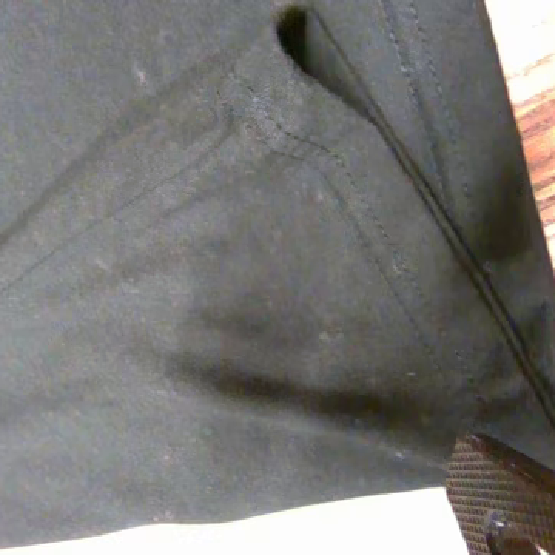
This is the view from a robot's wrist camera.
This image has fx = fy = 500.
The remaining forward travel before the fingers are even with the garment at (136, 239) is 0.086 m.
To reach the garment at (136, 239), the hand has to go left.
